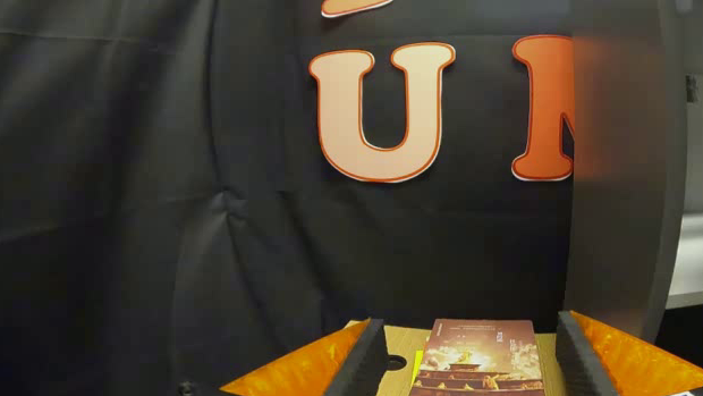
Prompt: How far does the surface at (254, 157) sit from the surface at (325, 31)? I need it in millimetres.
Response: approx. 375 millimeters

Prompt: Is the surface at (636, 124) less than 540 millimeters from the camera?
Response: yep

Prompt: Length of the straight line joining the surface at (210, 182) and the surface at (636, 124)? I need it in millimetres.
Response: approx. 848 millimeters

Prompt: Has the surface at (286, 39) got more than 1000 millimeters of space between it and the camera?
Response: nope

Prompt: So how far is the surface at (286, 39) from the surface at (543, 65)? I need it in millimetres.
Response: approx. 606 millimeters

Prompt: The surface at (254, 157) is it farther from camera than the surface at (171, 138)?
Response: yep

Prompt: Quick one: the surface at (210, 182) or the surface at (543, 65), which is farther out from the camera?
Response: the surface at (210, 182)

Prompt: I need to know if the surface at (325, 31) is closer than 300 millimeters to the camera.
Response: nope

